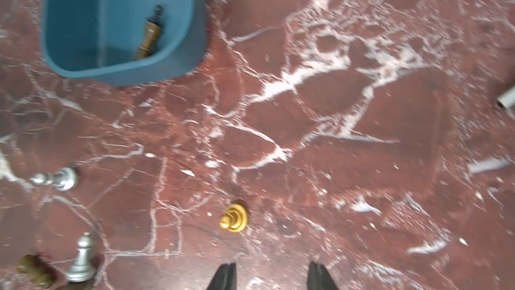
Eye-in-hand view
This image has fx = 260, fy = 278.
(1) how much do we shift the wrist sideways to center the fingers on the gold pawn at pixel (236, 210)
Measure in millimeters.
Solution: Left 34 mm.
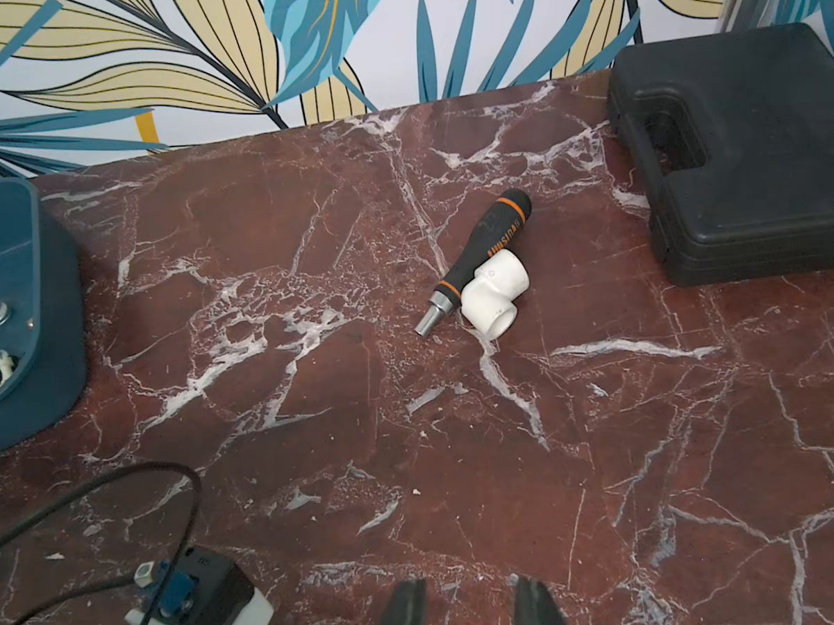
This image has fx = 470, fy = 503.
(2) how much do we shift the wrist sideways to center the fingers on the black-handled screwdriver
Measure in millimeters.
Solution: Right 30 mm.
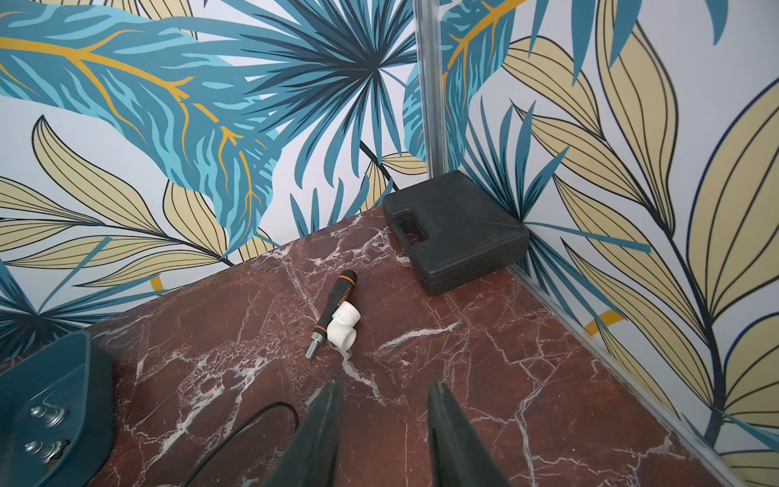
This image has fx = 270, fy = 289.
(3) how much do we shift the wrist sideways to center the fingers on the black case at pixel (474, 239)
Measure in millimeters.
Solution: Right 149 mm.
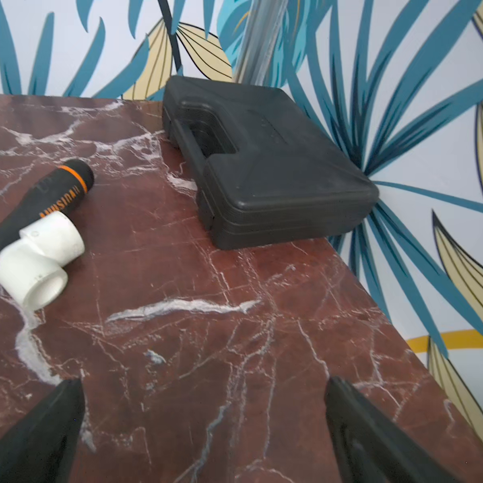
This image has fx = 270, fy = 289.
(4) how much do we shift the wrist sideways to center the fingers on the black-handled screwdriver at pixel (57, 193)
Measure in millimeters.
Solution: Left 124 mm.
